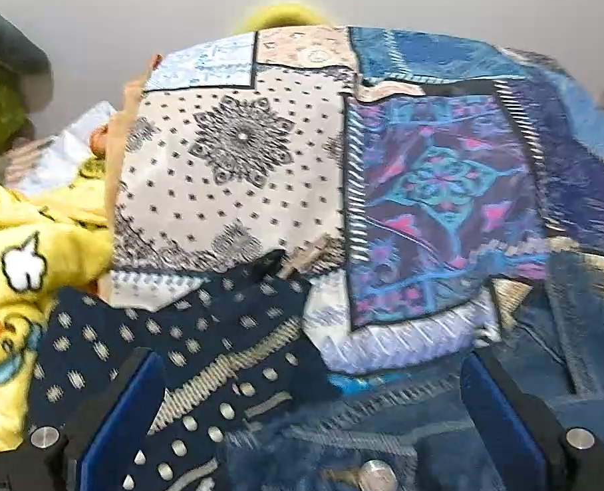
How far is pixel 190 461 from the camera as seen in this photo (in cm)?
22.3

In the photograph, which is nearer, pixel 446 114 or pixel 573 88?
pixel 446 114

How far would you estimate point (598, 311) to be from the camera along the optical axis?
203 mm

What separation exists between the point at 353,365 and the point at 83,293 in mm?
218

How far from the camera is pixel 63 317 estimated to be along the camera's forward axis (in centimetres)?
26.7

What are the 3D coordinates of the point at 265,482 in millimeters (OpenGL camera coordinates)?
(-19, -119, -180)

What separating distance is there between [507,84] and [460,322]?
0.336 m

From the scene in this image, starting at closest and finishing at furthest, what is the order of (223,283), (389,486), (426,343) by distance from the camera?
1. (389,486)
2. (426,343)
3. (223,283)

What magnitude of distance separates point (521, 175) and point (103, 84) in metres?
1.374

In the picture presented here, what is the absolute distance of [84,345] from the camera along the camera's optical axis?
25.5 centimetres

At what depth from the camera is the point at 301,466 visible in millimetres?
187

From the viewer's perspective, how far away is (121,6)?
105.9 cm

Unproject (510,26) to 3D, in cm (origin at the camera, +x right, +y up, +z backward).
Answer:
(70.1, 74.2, -110.7)

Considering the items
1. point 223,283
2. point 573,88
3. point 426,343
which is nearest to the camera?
point 426,343

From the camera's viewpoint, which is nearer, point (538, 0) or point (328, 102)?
point (328, 102)

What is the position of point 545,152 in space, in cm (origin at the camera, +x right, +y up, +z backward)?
(25.8, 9.9, -37.0)

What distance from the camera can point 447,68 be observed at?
1.616 feet

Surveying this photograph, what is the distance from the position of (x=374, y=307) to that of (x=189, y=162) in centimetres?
22.0

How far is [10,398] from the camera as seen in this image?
225mm

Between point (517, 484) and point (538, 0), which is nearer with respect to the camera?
point (517, 484)

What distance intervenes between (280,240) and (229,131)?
122mm

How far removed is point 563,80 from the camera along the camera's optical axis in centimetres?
53.1

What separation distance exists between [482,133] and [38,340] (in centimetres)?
46.1
